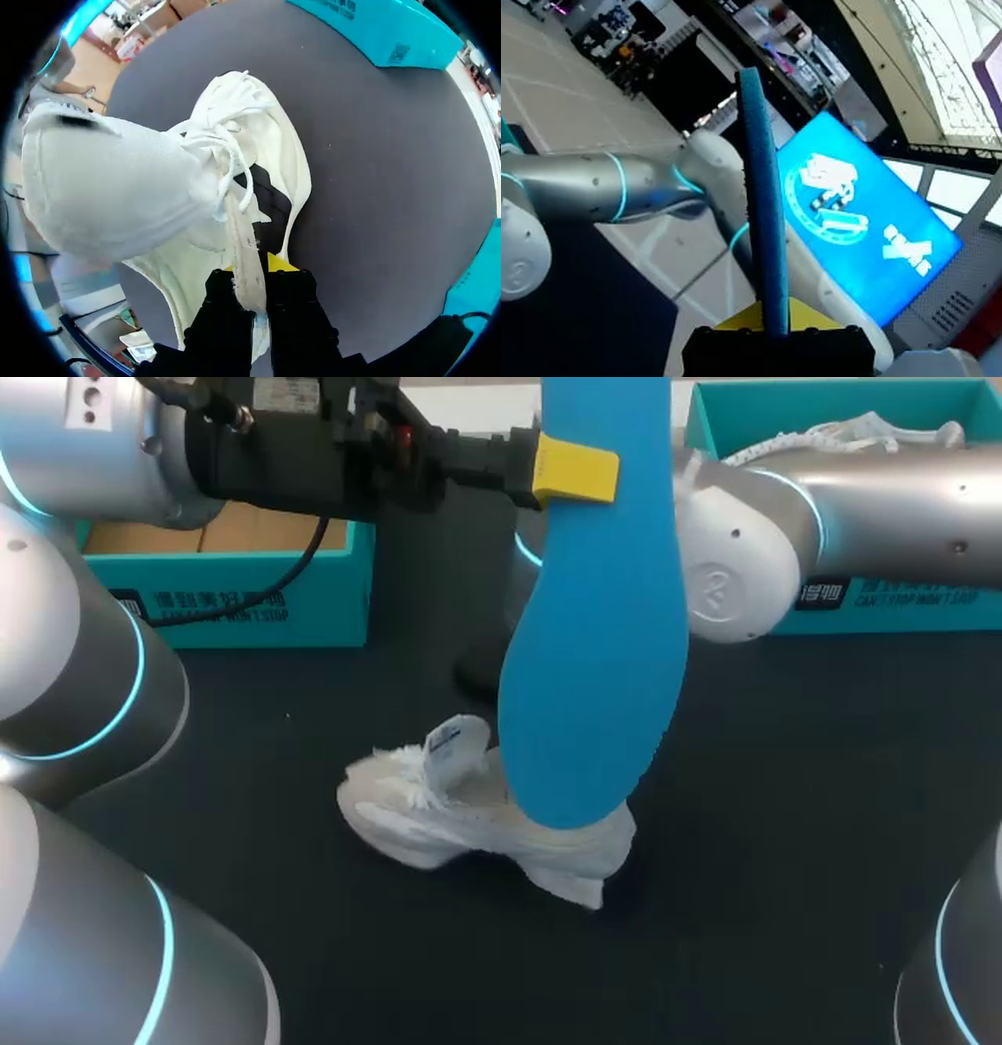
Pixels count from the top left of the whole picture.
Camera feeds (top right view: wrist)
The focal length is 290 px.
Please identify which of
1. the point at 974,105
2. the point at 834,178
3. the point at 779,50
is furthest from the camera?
the point at 779,50

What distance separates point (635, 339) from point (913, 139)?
252.38 inches

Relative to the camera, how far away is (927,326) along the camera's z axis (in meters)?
2.112

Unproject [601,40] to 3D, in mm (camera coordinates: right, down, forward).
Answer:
(-3634, -3431, 5580)

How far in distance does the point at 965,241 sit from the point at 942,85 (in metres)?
4.440

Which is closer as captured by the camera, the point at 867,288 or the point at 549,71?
the point at 867,288

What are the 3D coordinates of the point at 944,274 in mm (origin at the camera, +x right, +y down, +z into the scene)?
(1894, 867, 2324)

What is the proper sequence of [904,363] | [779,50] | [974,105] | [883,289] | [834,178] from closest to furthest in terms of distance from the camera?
[904,363], [883,289], [834,178], [974,105], [779,50]

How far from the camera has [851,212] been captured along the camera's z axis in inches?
53.91

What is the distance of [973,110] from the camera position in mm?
4053

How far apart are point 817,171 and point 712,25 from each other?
660.6cm

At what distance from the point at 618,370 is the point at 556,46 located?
5.884 m

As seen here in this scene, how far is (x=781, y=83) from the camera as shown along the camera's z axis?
22.150ft

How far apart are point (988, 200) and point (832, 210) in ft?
4.053

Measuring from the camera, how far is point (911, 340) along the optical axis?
2.156m

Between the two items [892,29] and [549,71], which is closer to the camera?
[549,71]

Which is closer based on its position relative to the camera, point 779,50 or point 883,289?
point 883,289

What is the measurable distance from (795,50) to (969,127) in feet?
14.170

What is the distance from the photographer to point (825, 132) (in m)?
1.496

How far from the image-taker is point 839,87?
20.903 feet

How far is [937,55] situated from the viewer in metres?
4.359

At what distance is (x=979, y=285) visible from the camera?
6.299 ft

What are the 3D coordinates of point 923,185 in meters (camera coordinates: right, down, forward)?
(2.334, -0.045, 3.481)
